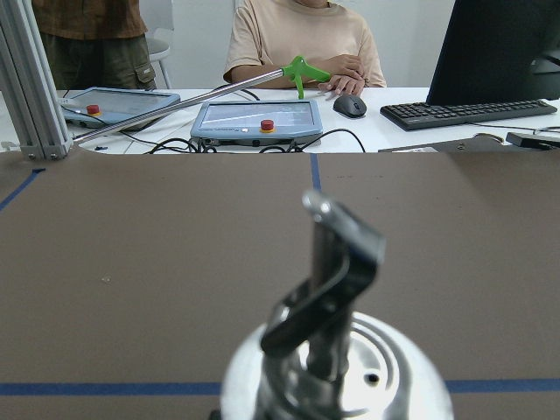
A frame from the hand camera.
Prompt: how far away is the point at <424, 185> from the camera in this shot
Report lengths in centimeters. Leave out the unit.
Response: 54.6

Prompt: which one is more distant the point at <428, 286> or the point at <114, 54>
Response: point at <114, 54>

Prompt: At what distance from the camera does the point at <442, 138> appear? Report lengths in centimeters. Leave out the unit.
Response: 92.8

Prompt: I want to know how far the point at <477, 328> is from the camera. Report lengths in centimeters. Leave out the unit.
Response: 34.1

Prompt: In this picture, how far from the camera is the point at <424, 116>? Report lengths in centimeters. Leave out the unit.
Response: 99.5

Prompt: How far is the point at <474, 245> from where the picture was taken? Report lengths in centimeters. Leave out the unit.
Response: 43.6

